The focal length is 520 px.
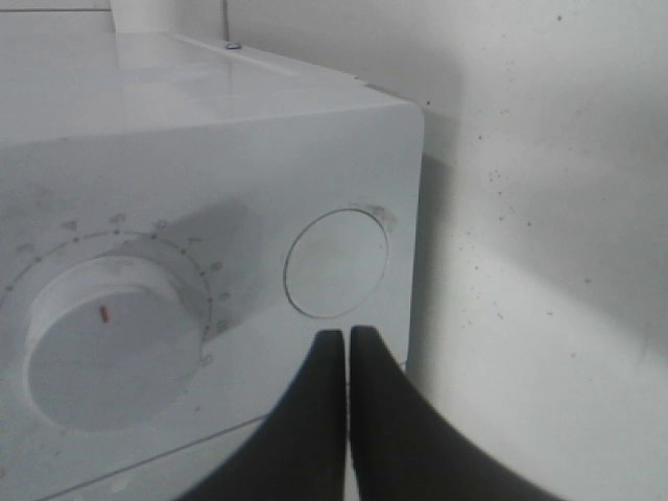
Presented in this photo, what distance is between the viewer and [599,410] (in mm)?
136

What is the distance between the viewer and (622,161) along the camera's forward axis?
121mm

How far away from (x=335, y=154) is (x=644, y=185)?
74 mm

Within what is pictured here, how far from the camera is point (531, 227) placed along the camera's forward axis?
14.8cm

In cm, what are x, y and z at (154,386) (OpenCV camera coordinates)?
(-4.2, 3.6, 12.3)

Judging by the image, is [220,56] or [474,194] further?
[220,56]

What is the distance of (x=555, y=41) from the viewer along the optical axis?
13.3 cm

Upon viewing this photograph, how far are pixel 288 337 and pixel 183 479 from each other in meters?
0.053

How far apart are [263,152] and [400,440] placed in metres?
0.081

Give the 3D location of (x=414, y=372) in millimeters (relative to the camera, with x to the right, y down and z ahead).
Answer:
(33, 57, 213)

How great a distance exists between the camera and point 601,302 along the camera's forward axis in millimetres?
131

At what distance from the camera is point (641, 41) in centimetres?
11.4

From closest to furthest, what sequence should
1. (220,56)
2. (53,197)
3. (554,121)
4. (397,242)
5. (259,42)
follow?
(53,197) → (554,121) → (397,242) → (220,56) → (259,42)

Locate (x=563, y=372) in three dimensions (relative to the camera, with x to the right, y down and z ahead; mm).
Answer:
(63, 39, 145)

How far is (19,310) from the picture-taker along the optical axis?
0.118 m

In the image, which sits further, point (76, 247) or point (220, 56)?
point (220, 56)

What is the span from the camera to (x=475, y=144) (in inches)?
6.42

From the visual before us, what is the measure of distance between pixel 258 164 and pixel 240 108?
2.0 centimetres

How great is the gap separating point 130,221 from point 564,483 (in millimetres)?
138

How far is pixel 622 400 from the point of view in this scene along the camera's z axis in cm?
12.9

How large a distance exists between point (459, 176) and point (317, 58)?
112 mm

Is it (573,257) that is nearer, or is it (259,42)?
(573,257)

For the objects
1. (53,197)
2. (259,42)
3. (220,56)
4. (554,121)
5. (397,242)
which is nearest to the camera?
(53,197)
